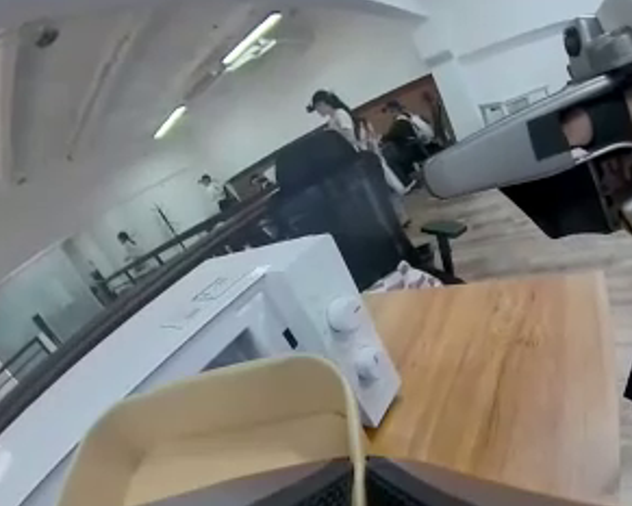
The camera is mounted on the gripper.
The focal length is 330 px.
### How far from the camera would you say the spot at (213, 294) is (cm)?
I'd say 34.1 centimetres.

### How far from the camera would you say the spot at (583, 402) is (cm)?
I'd say 26.4 centimetres.

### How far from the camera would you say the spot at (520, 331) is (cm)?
I'd say 41.1 centimetres.

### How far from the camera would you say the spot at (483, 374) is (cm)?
I'd say 37.7 centimetres.

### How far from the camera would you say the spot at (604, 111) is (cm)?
I'd say 11.4 centimetres.

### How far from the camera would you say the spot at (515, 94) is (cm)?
I'd say 370.6 centimetres.

